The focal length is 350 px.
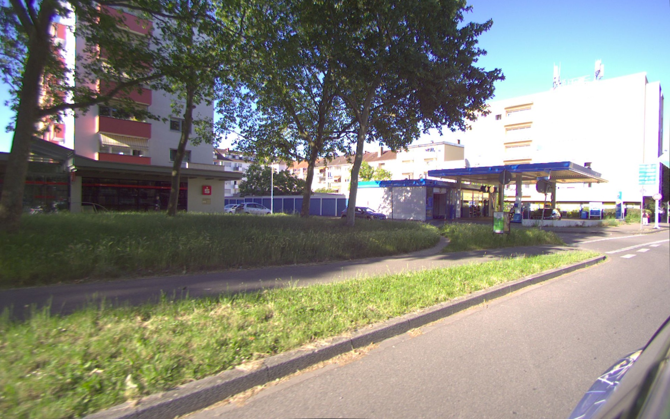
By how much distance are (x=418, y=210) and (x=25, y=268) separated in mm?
32910

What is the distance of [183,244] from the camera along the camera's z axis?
7.81 meters

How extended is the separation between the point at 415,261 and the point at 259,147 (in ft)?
56.5

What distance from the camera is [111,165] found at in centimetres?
2505

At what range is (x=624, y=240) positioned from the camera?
16.6 meters

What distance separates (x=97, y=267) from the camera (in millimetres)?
6166

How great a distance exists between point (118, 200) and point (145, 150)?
17.4 ft

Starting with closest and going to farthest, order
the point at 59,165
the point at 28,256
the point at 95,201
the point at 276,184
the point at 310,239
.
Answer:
the point at 28,256 < the point at 310,239 < the point at 95,201 < the point at 59,165 < the point at 276,184

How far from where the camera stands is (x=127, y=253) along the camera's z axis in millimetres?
7109

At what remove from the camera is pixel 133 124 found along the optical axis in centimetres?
2820

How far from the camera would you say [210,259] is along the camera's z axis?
24.0ft

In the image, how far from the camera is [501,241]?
1288cm

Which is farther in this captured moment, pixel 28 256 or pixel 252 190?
pixel 252 190

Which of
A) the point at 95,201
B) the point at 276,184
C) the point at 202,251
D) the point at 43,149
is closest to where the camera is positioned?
the point at 202,251

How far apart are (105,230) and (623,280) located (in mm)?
12115

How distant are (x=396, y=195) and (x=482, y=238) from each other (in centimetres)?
2500

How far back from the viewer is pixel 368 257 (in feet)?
30.3

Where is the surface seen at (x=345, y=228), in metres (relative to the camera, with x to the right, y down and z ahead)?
(0.56, 0.80, 12.73)

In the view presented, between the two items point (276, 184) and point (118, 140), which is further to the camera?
point (276, 184)

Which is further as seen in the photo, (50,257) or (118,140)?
(118,140)

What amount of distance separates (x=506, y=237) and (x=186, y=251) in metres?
11.8

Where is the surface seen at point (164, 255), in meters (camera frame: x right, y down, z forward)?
(-3.31, 0.95, 6.93)

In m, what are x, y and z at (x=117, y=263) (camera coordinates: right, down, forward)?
(-4.11, 1.08, 6.67)
